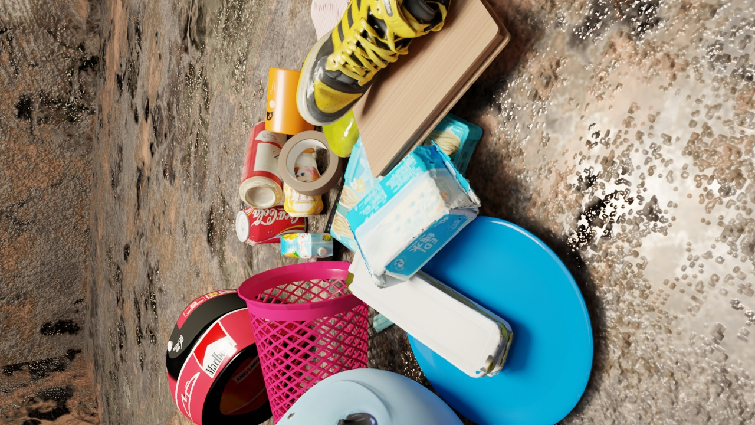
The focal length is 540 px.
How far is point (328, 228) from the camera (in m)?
0.816
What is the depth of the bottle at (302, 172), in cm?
85.6
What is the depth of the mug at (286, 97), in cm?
87.4
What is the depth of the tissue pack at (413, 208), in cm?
56.7
